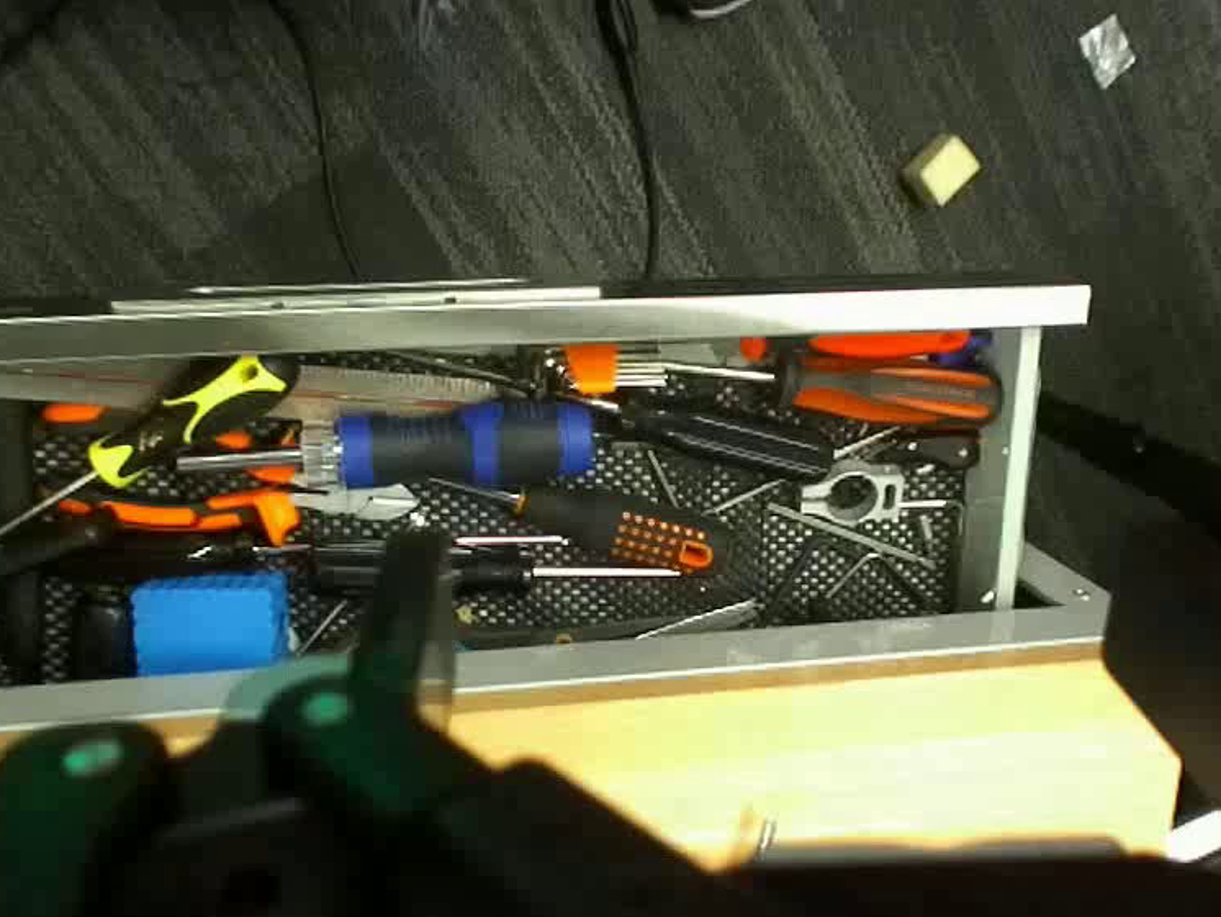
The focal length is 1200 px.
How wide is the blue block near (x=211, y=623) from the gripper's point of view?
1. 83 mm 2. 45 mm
2. 45 mm
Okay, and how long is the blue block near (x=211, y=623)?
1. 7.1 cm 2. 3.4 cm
1. 7.1 cm
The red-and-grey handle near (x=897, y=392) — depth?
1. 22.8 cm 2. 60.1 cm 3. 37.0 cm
2. 60.1 cm
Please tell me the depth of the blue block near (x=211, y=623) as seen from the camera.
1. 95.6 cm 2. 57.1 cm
2. 57.1 cm
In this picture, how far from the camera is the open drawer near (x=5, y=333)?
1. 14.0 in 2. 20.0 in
2. 20.0 in
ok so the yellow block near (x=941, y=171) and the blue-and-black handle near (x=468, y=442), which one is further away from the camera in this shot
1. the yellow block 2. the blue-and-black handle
1. the yellow block
